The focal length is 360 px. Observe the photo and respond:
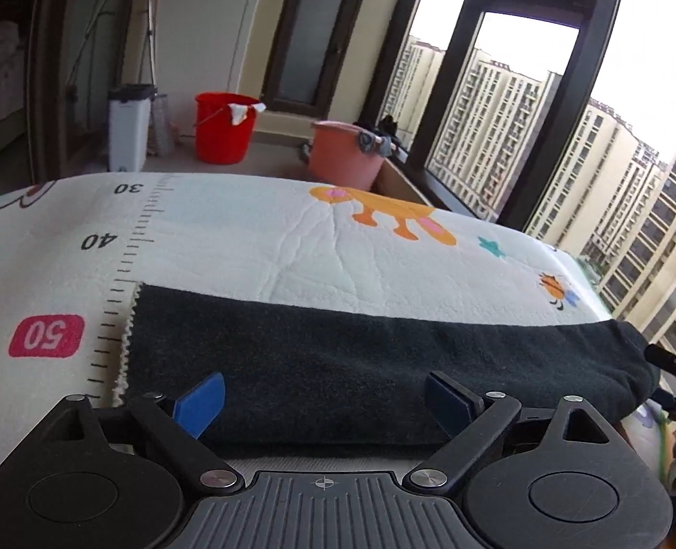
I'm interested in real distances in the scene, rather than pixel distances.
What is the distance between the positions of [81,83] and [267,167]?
46.13 inches

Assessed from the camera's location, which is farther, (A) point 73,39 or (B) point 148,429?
(A) point 73,39

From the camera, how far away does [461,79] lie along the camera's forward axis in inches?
54.07

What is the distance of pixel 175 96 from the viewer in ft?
5.483

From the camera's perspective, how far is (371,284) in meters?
0.298

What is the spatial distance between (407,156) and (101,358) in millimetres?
1696

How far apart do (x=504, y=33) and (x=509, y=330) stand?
146.5 centimetres

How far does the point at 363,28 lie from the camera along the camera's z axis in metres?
1.770

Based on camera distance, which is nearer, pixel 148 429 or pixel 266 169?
pixel 148 429

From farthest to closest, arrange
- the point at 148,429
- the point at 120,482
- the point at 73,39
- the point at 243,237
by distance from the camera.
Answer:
1. the point at 73,39
2. the point at 243,237
3. the point at 148,429
4. the point at 120,482

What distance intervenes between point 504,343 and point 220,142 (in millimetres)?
1657

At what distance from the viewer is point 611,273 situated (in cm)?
80.8

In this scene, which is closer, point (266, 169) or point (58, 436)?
point (58, 436)

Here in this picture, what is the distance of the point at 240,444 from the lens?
0.137 metres

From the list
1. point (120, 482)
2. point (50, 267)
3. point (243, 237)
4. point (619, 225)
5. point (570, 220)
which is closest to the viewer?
point (120, 482)

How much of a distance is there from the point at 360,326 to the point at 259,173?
5.288ft

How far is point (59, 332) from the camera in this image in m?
0.165

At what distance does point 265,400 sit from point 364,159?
1.504 m

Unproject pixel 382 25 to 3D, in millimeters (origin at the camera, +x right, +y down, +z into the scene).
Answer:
(287, -1513, 1772)

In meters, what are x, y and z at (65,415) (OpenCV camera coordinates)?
(-0.072, 0.037, 0.068)

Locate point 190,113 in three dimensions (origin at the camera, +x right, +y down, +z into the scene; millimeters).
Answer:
(-832, -935, 1777)

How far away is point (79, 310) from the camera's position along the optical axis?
0.182 meters

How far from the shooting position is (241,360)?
16.8 cm
